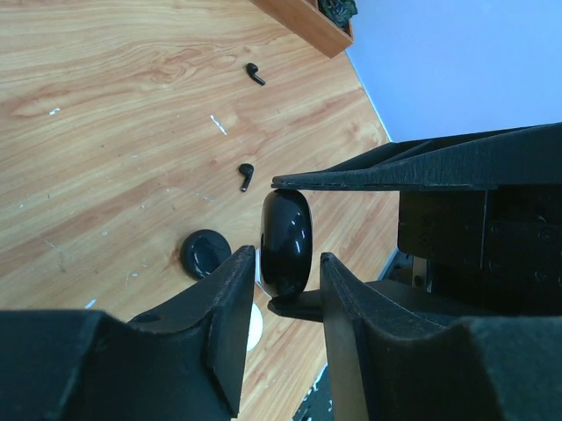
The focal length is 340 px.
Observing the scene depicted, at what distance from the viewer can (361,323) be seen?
71 mm

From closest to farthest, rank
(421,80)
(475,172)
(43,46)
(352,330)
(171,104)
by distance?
(352,330) < (475,172) < (43,46) < (171,104) < (421,80)

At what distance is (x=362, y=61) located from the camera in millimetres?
723

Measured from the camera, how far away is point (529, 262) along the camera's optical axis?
132 mm

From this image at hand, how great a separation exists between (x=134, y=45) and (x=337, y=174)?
295mm

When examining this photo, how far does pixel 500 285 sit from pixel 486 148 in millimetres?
61

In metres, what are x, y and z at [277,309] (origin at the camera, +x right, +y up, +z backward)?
(-0.004, -0.041, -0.148)

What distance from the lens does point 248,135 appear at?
40.5 cm

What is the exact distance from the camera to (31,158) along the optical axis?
0.246 meters

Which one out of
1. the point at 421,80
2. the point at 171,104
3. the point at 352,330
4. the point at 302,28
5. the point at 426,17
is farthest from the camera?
the point at 421,80

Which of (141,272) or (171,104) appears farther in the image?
(171,104)

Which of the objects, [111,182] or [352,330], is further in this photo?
[111,182]

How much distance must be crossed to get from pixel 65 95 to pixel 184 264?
0.168m

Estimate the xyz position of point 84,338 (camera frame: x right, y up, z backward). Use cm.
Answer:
(-1.9, -1.2, -3.2)

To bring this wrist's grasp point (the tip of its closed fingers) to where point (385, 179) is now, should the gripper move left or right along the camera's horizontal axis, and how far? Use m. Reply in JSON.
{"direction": "right", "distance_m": 0.039}

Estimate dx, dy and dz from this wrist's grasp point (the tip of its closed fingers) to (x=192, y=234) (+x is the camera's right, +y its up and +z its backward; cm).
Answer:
(-8.3, 0.0, -15.6)

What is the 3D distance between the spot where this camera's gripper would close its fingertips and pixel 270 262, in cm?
1.8

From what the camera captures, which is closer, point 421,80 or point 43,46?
point 43,46

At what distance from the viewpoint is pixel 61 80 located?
0.274 metres

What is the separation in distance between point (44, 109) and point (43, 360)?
0.297 metres

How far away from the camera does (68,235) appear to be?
250 millimetres

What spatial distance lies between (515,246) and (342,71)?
0.545 m

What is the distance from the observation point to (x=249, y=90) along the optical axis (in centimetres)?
42.8

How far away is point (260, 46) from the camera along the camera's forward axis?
466 mm

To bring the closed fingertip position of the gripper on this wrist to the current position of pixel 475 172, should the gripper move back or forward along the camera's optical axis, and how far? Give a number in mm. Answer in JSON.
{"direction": "back", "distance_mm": 27}

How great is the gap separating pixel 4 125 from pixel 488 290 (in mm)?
316

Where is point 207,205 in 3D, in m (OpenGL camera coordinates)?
(-0.078, 0.008, -0.342)
